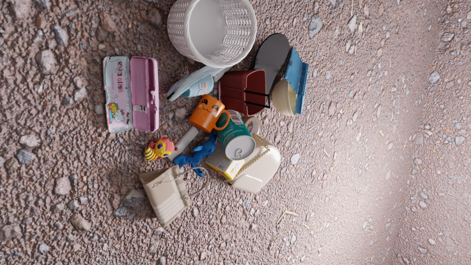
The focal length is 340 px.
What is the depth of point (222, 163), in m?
1.12
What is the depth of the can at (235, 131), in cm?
109.8
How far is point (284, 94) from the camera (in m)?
1.25
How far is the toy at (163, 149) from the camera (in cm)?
99.6
